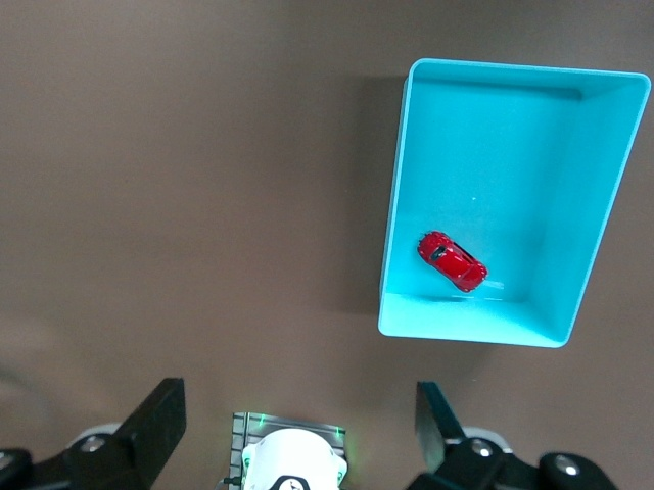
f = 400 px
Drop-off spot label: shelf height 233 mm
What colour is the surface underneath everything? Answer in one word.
Brown
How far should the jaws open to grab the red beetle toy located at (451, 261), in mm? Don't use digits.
forty-one millimetres
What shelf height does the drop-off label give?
The label gives a shelf height of 233 mm.
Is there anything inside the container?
Yes, there is.
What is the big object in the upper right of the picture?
It is a light blue plastic bin.
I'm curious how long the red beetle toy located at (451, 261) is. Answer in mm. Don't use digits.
ninety-eight millimetres
